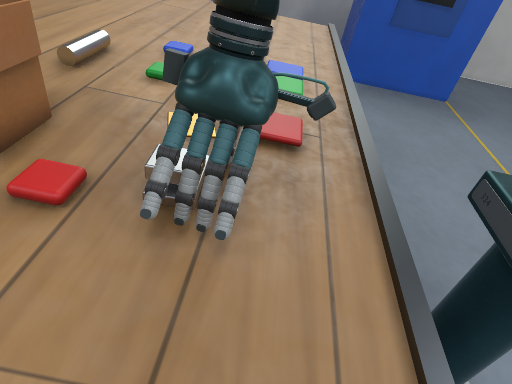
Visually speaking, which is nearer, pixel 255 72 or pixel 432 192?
pixel 255 72

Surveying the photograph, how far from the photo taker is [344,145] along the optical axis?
0.571 metres

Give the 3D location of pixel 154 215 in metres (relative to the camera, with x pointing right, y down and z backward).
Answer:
(-0.091, 0.021, -0.297)

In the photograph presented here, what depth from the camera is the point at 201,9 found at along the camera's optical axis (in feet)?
3.941

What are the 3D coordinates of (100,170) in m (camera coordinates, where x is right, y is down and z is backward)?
(-0.193, -0.027, -0.408)

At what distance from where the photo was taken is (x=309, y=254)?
1.179ft

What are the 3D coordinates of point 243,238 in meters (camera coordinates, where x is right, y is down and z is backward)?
(-0.014, 0.051, -0.361)

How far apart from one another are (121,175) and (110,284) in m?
0.159

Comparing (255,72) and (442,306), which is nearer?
(255,72)

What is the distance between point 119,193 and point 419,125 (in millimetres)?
3100

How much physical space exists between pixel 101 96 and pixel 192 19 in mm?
648

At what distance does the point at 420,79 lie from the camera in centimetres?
349.4

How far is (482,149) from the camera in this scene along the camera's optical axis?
9.129 ft

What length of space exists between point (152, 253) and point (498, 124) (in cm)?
402.2

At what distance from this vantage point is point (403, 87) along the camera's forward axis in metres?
3.565

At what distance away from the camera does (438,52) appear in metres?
3.317

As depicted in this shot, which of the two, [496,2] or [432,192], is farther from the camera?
[496,2]

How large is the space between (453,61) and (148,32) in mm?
3493

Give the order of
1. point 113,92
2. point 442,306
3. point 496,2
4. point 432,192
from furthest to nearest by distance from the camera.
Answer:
point 496,2 → point 432,192 → point 442,306 → point 113,92

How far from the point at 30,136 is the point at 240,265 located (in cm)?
33.6

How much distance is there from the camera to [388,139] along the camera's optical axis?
102.99 inches

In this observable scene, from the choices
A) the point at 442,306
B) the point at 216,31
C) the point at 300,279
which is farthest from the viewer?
the point at 442,306

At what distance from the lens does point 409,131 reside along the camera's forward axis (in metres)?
2.811
